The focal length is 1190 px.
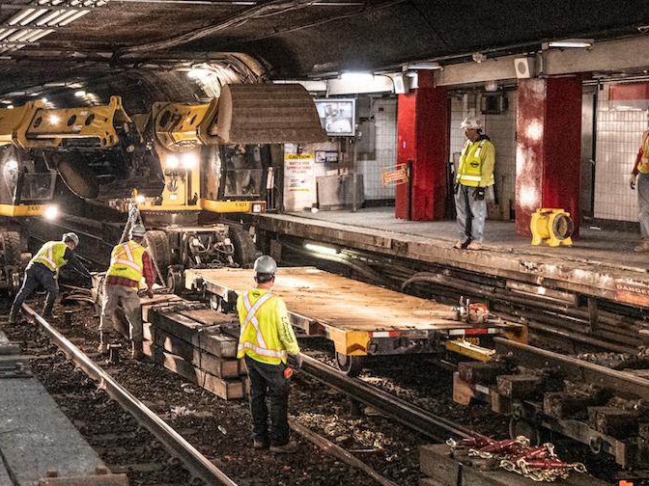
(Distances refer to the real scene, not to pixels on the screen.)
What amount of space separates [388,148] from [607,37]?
1047 cm

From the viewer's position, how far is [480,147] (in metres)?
13.5

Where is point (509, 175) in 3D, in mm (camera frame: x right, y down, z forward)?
(3384, -1231, 22181)

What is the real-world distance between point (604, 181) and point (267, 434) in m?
11.7

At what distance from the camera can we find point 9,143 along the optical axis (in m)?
19.0

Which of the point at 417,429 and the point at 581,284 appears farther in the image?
the point at 581,284

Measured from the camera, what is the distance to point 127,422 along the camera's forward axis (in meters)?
10.1

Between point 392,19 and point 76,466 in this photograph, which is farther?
point 392,19

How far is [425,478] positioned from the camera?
7.25 meters

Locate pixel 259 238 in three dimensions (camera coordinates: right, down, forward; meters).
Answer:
(-1.22, -0.08, 22.13)

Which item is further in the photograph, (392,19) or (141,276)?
(392,19)

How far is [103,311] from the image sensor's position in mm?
12830

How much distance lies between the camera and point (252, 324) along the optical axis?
9.11 meters

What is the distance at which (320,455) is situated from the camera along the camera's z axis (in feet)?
29.9

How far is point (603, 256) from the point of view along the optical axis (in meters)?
14.1

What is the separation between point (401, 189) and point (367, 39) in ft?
10.1

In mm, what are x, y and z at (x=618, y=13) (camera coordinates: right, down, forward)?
(3240, -2545, 13471)

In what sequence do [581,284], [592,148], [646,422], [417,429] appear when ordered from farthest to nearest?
[592,148] → [581,284] → [417,429] → [646,422]

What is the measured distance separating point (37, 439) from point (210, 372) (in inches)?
235

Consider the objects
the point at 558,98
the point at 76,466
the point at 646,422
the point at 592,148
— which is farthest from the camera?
the point at 592,148

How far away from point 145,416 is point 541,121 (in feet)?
28.5

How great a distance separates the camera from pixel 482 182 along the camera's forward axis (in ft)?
45.4

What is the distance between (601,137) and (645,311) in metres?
7.49
